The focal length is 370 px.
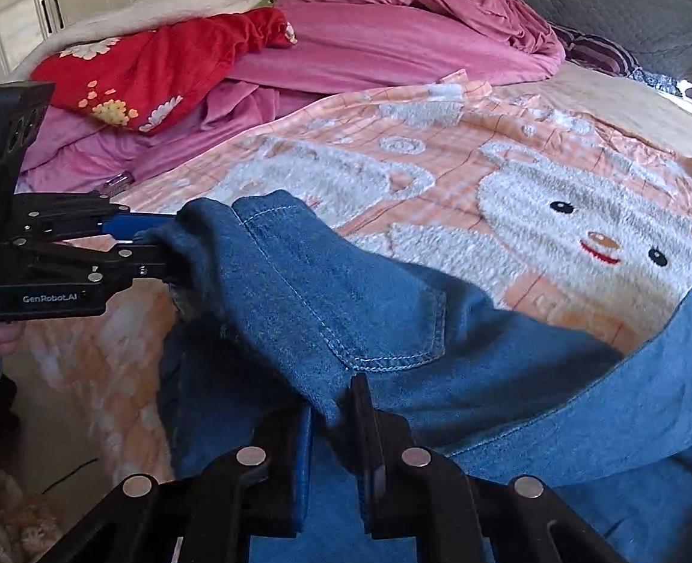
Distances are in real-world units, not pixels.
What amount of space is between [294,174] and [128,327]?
25.6 cm

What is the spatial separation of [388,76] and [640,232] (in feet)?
1.782

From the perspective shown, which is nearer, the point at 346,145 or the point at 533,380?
the point at 533,380

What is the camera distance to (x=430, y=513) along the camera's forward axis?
2.33 inches

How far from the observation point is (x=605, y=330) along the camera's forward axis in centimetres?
21.5

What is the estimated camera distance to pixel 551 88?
77.5 cm

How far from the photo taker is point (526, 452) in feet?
0.418

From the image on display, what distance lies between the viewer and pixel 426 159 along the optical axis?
16.90 inches

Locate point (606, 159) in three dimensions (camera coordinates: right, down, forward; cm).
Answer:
(36.4, -17.2, 39.8)

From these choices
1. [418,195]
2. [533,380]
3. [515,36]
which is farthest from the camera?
[515,36]

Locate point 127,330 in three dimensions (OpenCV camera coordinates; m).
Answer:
(-0.186, 0.041, 0.273)

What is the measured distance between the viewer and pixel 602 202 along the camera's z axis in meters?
0.319

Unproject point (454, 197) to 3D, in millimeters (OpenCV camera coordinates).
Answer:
(108, -84, 350)

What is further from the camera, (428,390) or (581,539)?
(428,390)

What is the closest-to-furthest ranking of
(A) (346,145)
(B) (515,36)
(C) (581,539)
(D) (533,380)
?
(C) (581,539) → (D) (533,380) → (A) (346,145) → (B) (515,36)

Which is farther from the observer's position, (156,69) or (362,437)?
(156,69)

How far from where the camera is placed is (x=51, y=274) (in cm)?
12.8

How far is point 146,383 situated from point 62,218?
0.134m

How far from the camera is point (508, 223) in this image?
1.002 feet

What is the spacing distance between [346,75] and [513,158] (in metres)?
0.375

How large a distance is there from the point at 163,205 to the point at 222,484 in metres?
0.429

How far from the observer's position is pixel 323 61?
1.966 ft

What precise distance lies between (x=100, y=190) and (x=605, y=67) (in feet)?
5.927
